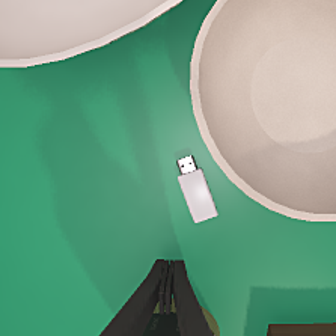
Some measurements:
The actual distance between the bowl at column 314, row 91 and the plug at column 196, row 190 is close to 7.1 centimeters.
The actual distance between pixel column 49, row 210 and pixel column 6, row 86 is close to 7.2 centimeters.
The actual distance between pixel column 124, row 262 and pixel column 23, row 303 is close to 7.5 centimeters.
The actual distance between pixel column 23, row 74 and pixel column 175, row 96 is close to 8.5 centimeters.
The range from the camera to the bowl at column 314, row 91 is 13.3 centimeters.
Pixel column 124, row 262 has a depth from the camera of 15.6 centimeters.
